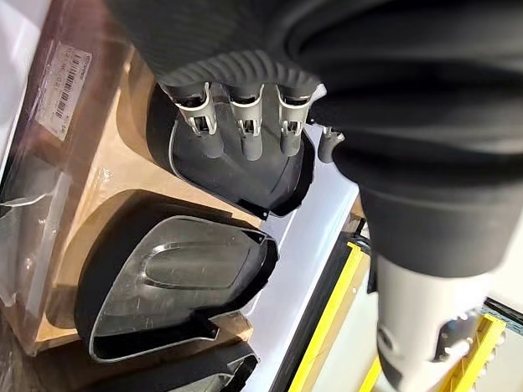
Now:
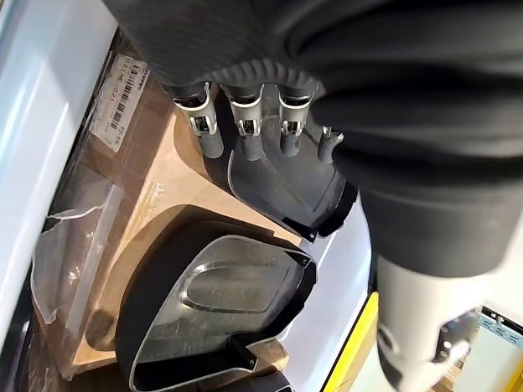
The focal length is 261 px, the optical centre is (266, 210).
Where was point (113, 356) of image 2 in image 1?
[75, 332]
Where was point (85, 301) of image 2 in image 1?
[42, 283]
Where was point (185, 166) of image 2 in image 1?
[131, 152]
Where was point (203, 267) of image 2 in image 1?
[160, 248]
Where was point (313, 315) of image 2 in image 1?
[278, 288]
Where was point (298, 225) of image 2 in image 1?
[253, 206]
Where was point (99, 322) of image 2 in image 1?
[58, 301]
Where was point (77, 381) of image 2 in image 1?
[41, 358]
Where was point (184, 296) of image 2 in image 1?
[143, 276]
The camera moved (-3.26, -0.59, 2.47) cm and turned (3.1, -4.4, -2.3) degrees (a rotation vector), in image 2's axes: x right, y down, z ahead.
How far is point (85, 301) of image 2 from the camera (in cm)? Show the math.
In image 1: (42, 283)
Lens distortion: small
Corrected for the turn = (42, 283) rotated by (-3.1, 4.4, 2.3) degrees = (69, 285)
Shift in x = 69 - 85 = -16 px
Pixels from centre = 69 - 266 = -197 px
Depth = (focal length * move right - pixels from centre * move ahead) / shift = (261 * (-3.26) - (-197) * 2.47) / (-16) = (-850.86 - (-486.59)) / (-16) = -364.27 / (-16) = 22.8 cm
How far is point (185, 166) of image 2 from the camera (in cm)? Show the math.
In image 1: (131, 152)
Lens distortion: small
Corrected for the turn = (131, 152) rotated by (-3.1, 4.4, 2.3) degrees = (159, 164)
Shift in x = 159 - 185 = -26 px
Pixels from centre = 159 - 266 = -107 px
Depth = (focal length * move right - pixels from centre * move ahead) / shift = (261 * (-3.26) - (-107) * 2.47) / (-26) = (-850.86 - (-264.29)) / (-26) = -586.57 / (-26) = 22.6 cm
